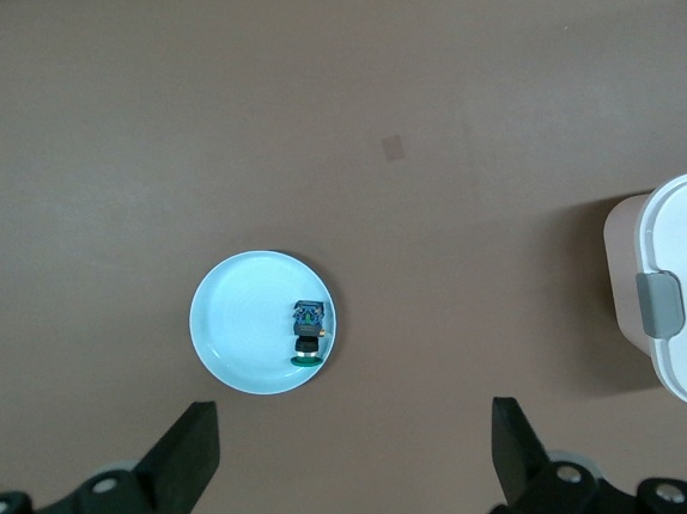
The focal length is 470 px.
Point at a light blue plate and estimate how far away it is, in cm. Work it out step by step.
Pixel: (241, 319)
Opposite edges: (190, 322), (335, 322)
Size in pixels = 335 - 190 = 145 px
Real size ≈ 18.2 cm
Distance = focal length * real size / size in pixels = 470 * 18.2 / 145 = 59.0 cm
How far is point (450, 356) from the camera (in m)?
0.600
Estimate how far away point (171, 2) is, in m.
0.577
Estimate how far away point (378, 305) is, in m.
0.597
